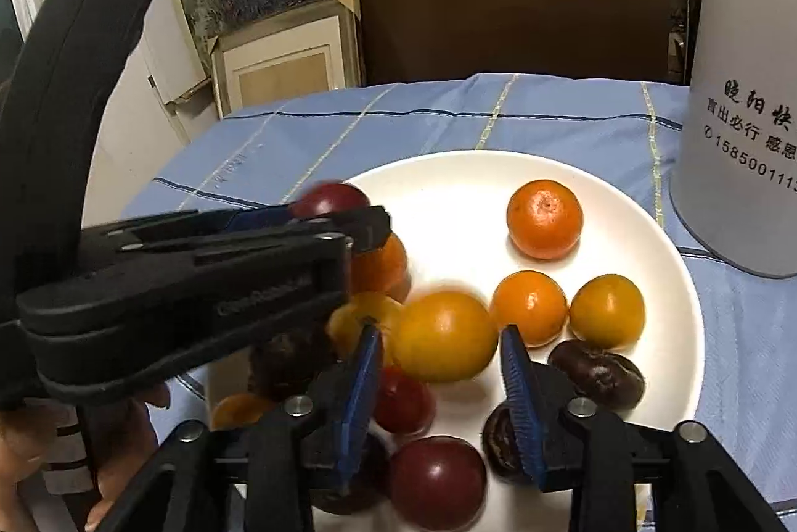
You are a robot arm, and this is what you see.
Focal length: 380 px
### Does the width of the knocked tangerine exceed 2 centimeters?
Yes

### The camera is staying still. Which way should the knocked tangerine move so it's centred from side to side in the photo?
left

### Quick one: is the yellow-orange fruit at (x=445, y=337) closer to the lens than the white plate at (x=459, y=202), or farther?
closer

